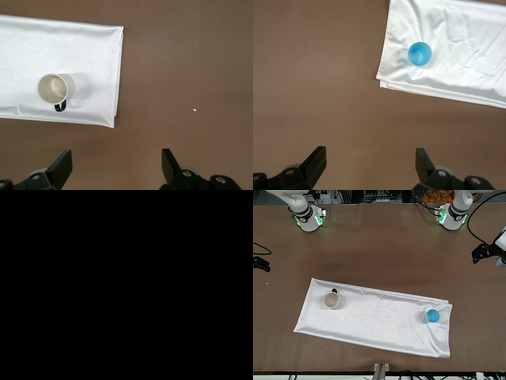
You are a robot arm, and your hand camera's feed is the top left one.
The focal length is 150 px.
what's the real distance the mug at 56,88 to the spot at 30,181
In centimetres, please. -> Approximately 48.8 cm.
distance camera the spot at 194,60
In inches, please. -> Approximately 21.0 in.
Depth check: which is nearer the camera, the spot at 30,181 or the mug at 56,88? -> The spot at 30,181.
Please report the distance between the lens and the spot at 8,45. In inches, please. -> Approximately 20.1 in.
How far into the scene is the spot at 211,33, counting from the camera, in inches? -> Approximately 20.4 in.
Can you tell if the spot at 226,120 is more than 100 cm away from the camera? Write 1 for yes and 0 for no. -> 0
